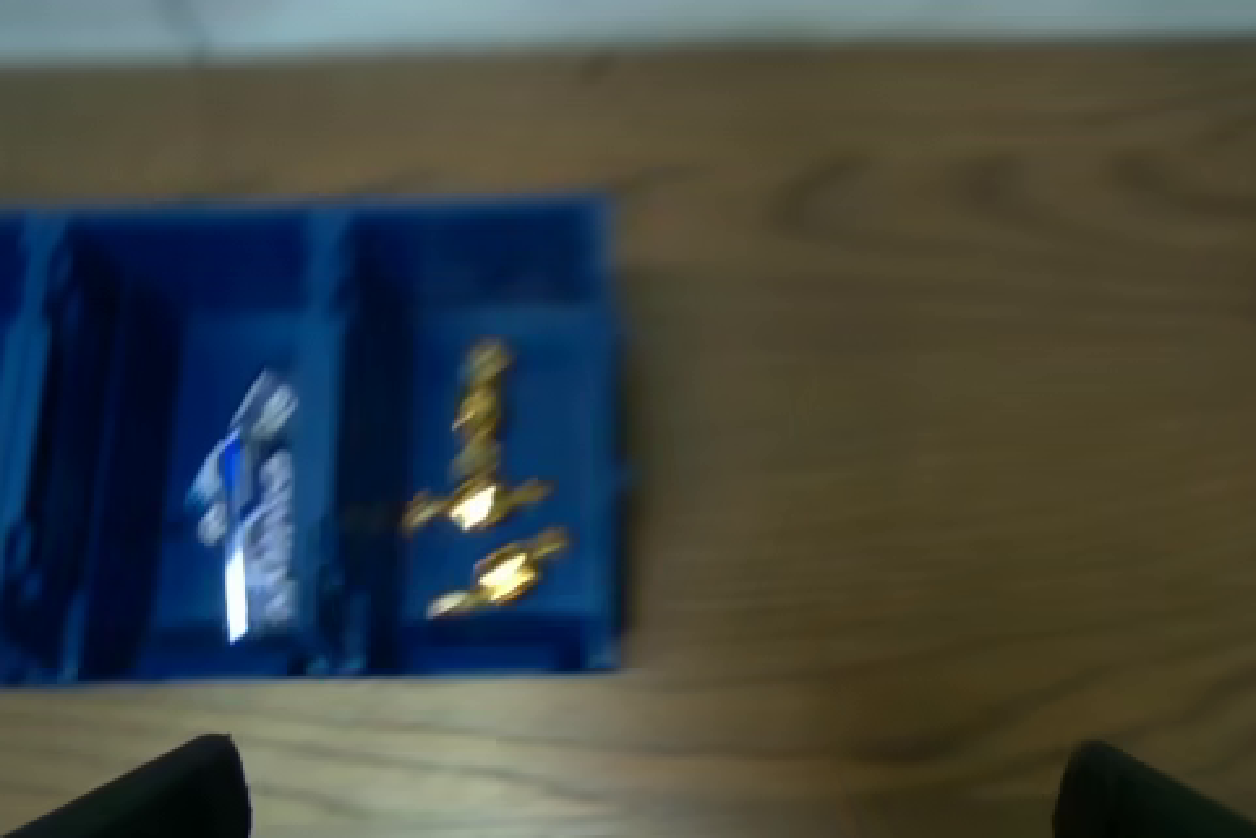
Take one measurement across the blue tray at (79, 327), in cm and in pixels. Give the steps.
Real size ≈ 17.1 cm
Edge pixels: (216, 208), (228, 675)
Size in the image = √((228 − 216)² + (675 − 208)²) = 467 px
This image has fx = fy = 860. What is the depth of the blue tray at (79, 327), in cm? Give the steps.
Distance = focal length × real size / size in the image = 860 × 17.1 / 467 = 31.5 cm
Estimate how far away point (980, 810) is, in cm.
33.8
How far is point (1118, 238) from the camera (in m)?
0.40
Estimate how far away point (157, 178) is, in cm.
39.6
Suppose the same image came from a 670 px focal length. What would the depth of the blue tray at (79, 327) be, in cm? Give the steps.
Distance = focal length × real size / size in the image = 670 × 17.1 / 467 = 24.5 cm
